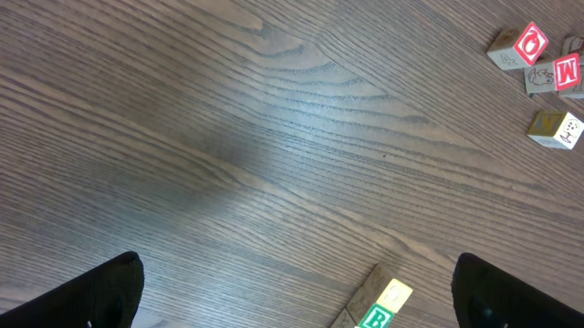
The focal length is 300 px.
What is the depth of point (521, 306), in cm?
6.6
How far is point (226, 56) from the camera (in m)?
0.247
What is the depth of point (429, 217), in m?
0.321
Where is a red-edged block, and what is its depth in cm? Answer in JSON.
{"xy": [567, 64], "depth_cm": 28.6}
